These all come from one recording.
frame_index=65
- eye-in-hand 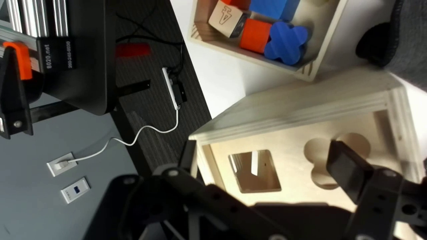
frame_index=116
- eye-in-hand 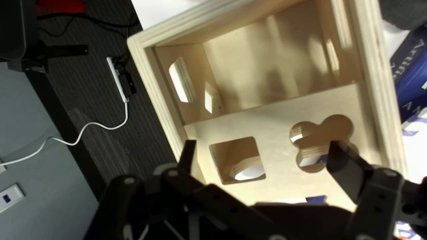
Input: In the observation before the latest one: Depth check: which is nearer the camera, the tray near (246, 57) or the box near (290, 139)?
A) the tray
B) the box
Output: B
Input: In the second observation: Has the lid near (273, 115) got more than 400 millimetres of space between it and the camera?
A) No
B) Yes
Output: A
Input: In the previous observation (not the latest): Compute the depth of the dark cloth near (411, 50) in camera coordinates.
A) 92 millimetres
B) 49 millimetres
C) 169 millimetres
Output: C
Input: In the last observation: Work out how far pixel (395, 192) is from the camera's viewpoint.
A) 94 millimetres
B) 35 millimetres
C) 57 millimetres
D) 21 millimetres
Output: A
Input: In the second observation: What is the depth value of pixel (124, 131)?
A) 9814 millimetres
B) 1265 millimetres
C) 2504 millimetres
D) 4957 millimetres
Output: B
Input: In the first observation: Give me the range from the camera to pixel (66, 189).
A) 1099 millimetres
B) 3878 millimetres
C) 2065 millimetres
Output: A
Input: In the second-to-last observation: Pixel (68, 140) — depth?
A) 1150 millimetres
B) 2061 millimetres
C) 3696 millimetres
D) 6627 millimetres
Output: A
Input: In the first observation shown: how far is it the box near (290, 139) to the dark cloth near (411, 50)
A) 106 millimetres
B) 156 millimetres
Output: A
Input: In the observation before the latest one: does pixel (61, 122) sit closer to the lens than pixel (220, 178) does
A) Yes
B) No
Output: B
